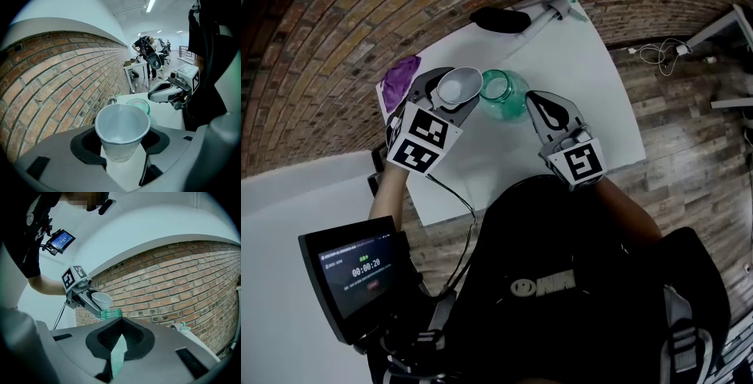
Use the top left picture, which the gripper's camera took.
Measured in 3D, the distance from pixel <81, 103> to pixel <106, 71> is 0.483 m.
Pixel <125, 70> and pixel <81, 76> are 1.290 m apart.
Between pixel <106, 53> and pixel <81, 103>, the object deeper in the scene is pixel <106, 53>.
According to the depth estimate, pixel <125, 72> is 1.493 m from the camera.
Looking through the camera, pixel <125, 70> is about 1.432 m away.
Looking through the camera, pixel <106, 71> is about 0.653 m away.
